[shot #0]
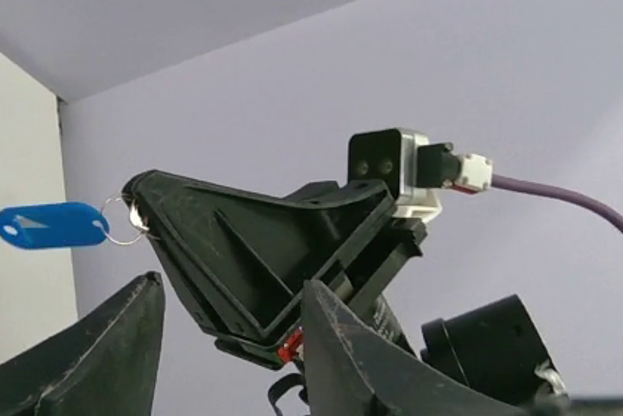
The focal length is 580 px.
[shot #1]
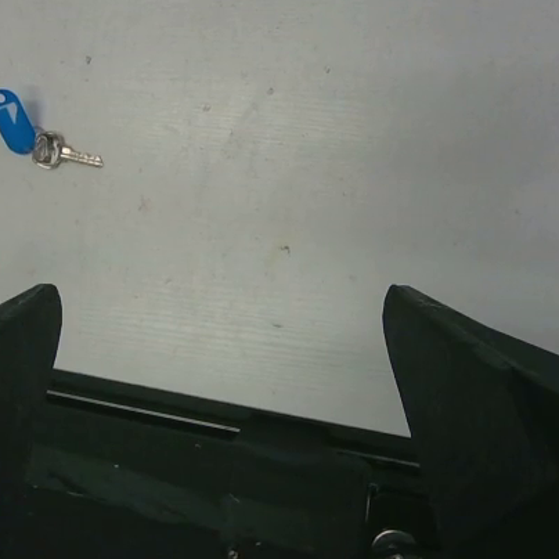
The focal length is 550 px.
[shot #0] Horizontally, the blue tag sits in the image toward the left.
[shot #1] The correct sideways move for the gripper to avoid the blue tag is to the right.
